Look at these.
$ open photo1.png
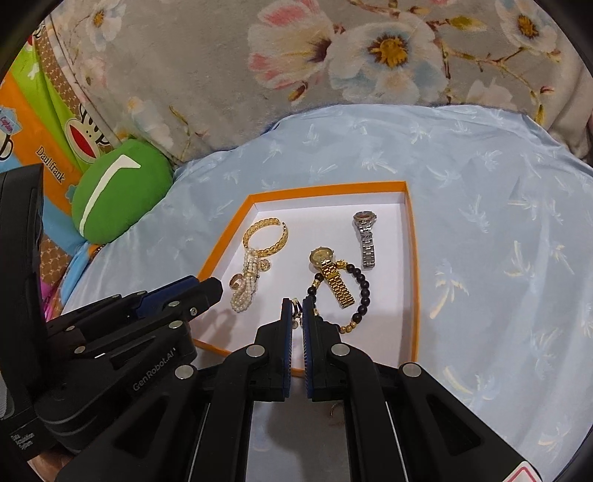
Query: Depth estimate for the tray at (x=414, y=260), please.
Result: Roughly 17.2 cm from the viewpoint.
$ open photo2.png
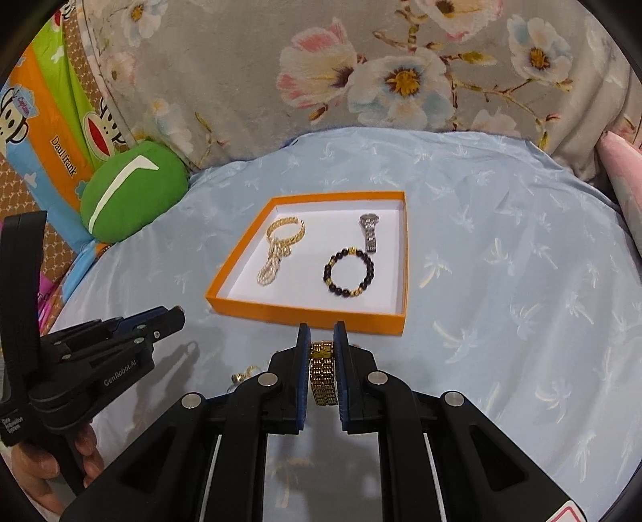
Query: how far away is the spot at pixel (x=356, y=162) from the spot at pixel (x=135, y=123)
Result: About 68.6 cm.
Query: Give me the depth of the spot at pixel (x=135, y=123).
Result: Depth: 49.8 cm.
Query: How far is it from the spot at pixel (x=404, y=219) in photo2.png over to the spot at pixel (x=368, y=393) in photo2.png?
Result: It's about 26.6 cm.
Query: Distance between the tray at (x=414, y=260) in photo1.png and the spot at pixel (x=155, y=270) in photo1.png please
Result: roughly 35.3 cm
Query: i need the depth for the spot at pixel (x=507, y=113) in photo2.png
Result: Estimated at 32.9 cm.
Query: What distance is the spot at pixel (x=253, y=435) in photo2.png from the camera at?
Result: Close to 5.3 cm.
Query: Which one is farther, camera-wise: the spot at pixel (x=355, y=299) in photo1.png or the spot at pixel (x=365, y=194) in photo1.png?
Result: The spot at pixel (x=365, y=194) in photo1.png is the more distant one.
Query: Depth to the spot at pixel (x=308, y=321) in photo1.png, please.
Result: Close to 9.9 cm.
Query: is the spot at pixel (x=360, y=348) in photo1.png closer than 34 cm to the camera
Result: Yes
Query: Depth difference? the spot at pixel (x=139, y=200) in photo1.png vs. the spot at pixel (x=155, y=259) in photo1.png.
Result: I'd say 14.8 cm.
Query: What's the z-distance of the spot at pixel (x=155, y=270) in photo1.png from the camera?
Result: I'd estimate 31.4 cm.
